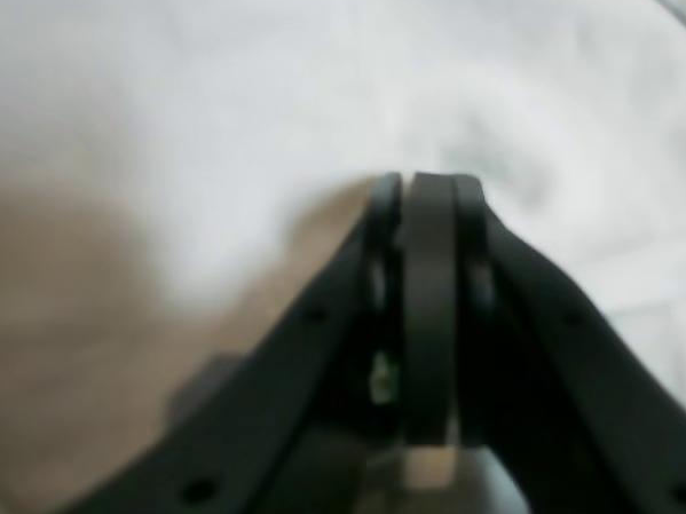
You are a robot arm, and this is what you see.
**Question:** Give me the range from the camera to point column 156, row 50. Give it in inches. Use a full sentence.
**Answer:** From the viewpoint of this photo, point column 156, row 50 is 5.1in away.

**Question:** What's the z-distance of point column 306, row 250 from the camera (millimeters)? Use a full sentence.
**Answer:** In this image, the depth of point column 306, row 250 is roughly 130mm.

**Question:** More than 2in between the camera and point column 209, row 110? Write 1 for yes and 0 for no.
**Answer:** 1

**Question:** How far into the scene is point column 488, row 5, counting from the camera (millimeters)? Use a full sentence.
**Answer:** Looking through the camera, point column 488, row 5 is about 123mm away.

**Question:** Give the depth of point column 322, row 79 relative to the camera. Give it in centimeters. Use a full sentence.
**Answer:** In camera coordinates, point column 322, row 79 has a depth of 12.8cm.

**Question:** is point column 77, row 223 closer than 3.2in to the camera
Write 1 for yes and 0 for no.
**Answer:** 0

